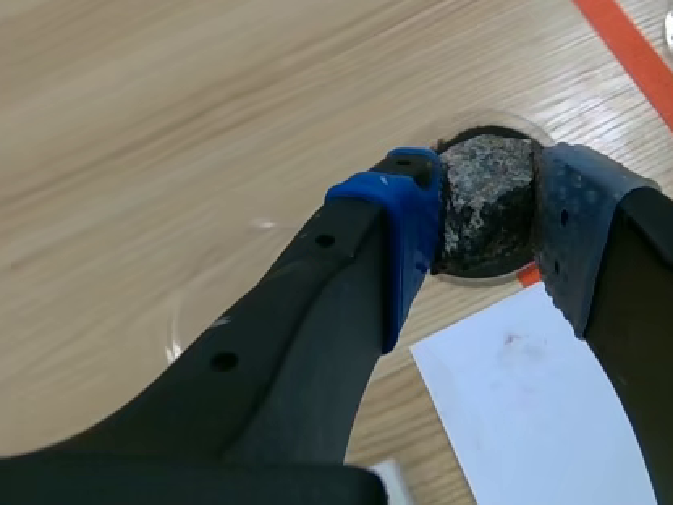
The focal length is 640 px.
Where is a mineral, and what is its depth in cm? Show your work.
Pixel: (489, 193)
Edge pixels: (444, 200), (535, 205)
Apparent span = √((535 − 444)² + (205 − 200)²) = 91 px
Physical span ≈ 2.1 cm
Depth = focal length × physical span / apparent span = 640 × 2.1 / 91 = 14.8 cm
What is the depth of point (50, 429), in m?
0.289
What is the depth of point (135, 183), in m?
0.344
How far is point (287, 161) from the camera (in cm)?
33.6
